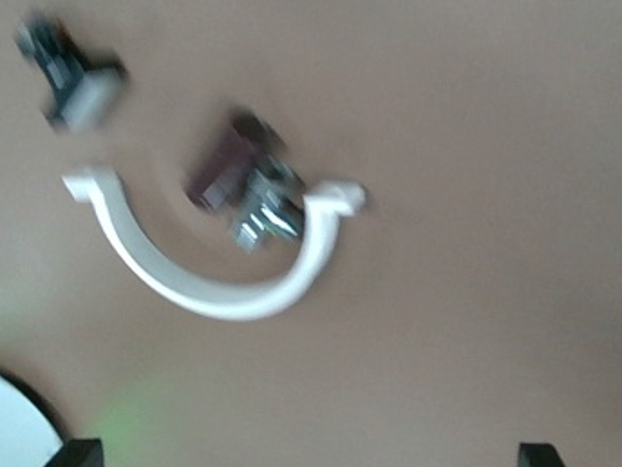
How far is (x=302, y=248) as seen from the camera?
44.8 cm

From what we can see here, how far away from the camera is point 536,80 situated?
1.148 feet

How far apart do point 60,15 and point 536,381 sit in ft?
1.22

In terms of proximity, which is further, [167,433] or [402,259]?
[167,433]

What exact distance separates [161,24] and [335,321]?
21.5cm

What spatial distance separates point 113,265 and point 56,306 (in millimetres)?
76

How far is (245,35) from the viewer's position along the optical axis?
0.40m

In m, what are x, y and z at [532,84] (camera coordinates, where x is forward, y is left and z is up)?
(0.352, -0.114, 0.077)

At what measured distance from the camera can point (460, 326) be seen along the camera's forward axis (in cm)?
43.3

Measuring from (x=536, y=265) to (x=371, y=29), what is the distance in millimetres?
162

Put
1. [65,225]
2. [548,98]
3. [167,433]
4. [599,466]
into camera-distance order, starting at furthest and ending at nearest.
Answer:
[167,433] > [65,225] > [599,466] > [548,98]

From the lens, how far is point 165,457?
59.5 centimetres

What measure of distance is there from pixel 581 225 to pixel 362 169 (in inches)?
4.99

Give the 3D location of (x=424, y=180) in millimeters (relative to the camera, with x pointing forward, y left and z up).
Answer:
(398, -65, 31)

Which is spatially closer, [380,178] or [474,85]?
[474,85]

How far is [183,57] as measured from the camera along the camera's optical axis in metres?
0.42

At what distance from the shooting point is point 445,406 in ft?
1.53

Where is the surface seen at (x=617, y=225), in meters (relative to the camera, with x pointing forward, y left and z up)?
(0.368, -0.166, 0.004)

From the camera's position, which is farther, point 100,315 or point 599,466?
point 100,315

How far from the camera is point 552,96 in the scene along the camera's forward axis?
1.150 ft

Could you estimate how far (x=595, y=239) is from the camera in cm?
37.6

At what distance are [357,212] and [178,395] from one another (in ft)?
0.76

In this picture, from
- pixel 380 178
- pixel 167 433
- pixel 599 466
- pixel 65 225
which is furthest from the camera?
pixel 167 433
